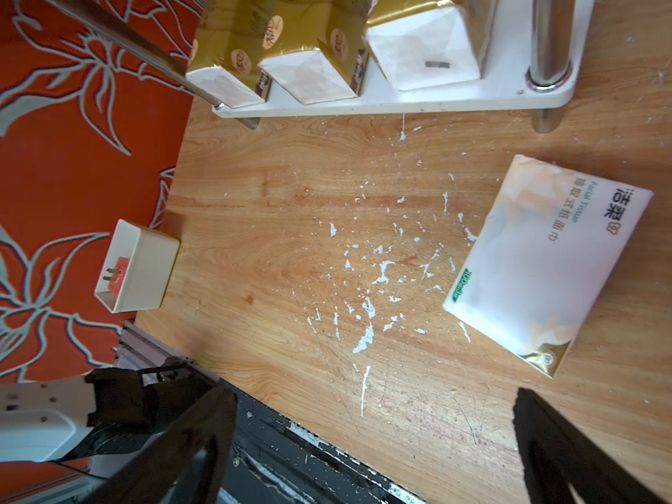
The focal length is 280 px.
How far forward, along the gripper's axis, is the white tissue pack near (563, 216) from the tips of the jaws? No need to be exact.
about 13 centimeters
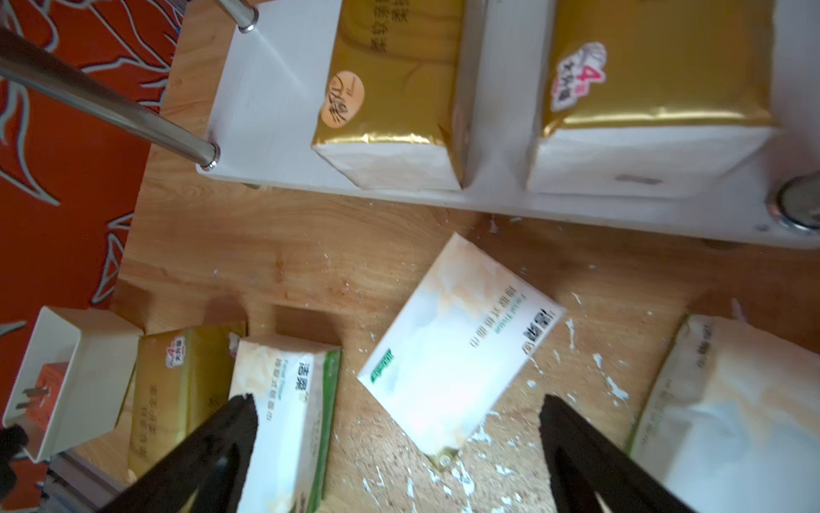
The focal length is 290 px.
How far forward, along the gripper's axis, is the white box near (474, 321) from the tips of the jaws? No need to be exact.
about 10 centimeters
